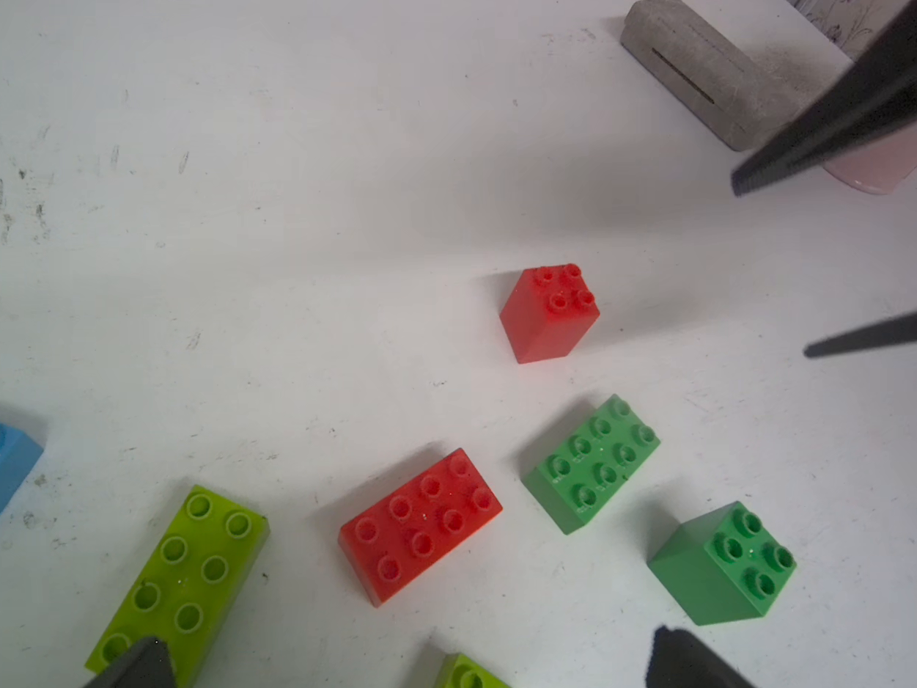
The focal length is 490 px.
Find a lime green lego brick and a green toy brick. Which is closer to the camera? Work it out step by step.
Lime green lego brick: pixel (182, 595), depth ≈ 17.2 cm
Green toy brick: pixel (725, 567), depth ≈ 19.8 cm
Comparison: 17.2 < 19.8
Closer to the camera: lime green lego brick
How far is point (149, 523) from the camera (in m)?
0.20
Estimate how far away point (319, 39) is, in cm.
37.7
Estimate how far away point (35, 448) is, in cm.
19.8
